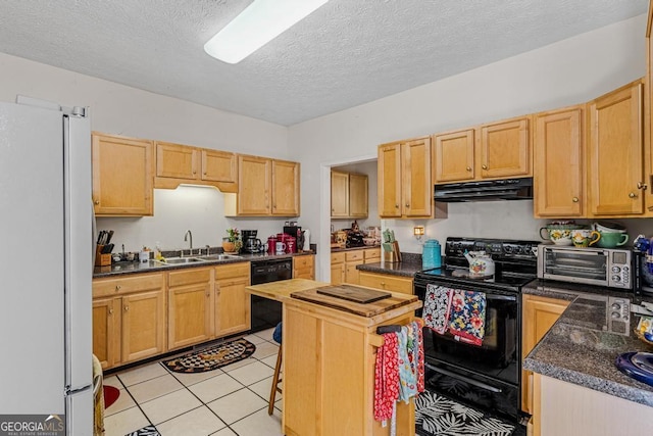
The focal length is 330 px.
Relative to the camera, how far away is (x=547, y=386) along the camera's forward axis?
1.11 meters

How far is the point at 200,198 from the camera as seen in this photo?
4.16 meters

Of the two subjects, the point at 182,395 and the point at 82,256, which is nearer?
the point at 82,256

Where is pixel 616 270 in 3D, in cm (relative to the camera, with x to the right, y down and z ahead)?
(186, 33, 209)

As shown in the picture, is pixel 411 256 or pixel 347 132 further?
pixel 347 132

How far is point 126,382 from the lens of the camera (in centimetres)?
285

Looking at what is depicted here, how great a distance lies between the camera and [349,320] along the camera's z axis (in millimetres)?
1670

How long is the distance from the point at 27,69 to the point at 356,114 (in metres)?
3.33

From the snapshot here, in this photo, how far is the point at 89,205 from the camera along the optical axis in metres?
1.20

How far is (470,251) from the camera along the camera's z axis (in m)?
3.01

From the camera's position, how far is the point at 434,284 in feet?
8.86

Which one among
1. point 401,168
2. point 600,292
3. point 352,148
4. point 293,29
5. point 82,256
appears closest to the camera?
point 82,256

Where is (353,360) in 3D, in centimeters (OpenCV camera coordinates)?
(14, 73, 167)

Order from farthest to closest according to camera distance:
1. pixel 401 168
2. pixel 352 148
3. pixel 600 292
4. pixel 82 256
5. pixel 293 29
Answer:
pixel 352 148 → pixel 401 168 → pixel 293 29 → pixel 600 292 → pixel 82 256

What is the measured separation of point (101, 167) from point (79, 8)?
4.55 ft

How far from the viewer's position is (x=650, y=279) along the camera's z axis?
200cm

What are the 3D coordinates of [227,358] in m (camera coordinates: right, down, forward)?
(-1.01, 1.43, 3.31)

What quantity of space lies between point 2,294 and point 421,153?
2992mm

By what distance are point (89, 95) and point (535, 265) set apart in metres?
4.44

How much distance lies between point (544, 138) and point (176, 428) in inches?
132

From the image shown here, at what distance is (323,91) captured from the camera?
368cm

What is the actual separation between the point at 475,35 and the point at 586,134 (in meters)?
1.09

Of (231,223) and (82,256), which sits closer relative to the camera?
(82,256)
